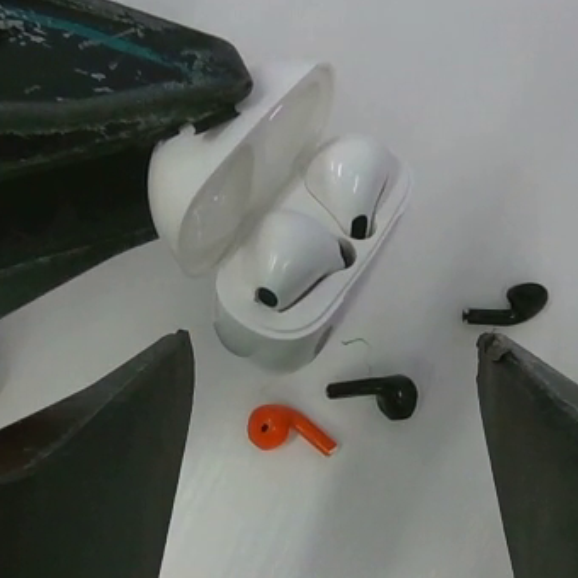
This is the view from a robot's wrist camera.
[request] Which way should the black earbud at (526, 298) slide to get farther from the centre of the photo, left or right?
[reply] right
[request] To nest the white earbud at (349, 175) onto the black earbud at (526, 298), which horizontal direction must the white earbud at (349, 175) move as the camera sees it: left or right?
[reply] right
